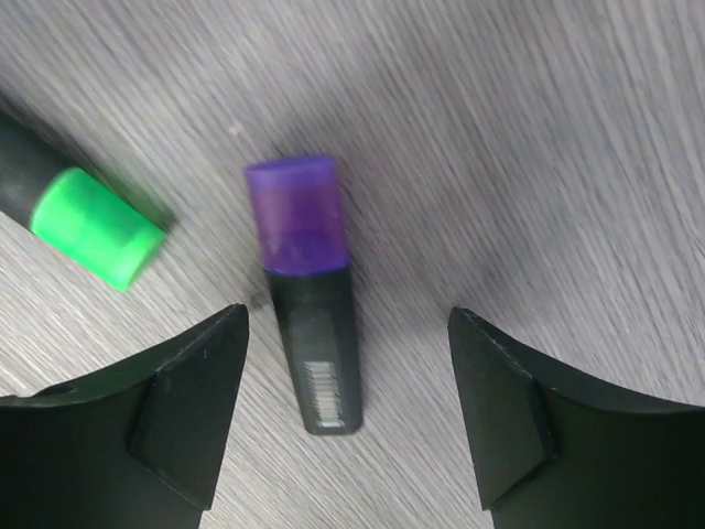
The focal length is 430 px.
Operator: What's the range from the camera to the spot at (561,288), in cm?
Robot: 14.4
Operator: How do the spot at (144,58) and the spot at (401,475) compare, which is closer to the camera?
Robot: spot at (144,58)
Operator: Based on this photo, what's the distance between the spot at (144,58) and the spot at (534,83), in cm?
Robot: 10.9
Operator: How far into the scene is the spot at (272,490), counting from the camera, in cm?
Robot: 19.9
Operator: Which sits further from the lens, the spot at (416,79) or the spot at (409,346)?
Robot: spot at (409,346)
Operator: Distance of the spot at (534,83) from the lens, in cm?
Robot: 11.7
